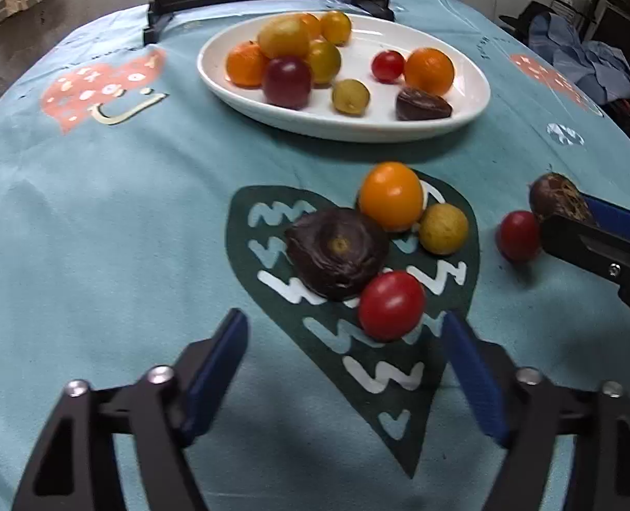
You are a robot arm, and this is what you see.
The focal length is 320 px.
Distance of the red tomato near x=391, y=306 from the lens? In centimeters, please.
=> About 12.4 centimeters.
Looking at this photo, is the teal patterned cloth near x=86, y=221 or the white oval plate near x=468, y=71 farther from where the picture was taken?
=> The white oval plate.
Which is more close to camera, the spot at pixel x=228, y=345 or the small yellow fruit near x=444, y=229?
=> The spot at pixel x=228, y=345.
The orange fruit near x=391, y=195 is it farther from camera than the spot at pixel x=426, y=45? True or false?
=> False.
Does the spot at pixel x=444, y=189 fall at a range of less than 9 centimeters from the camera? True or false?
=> False.
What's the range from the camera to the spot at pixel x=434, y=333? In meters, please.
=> About 0.139 meters.
